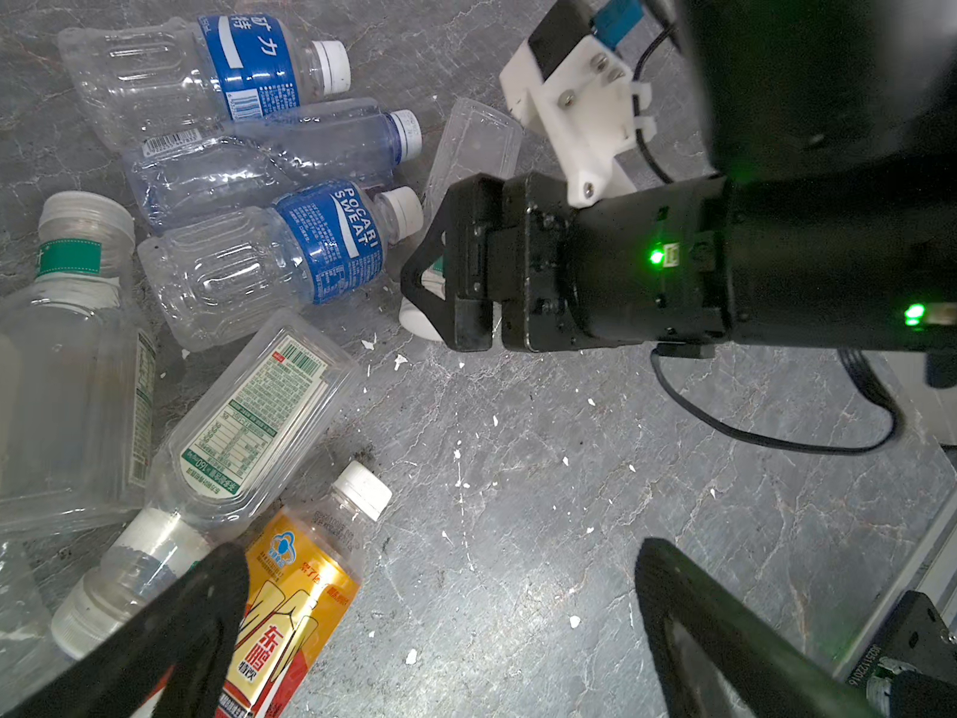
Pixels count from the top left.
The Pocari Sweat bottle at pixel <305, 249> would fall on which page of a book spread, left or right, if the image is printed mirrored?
right
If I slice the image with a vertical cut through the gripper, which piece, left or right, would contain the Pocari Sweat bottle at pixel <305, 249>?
left
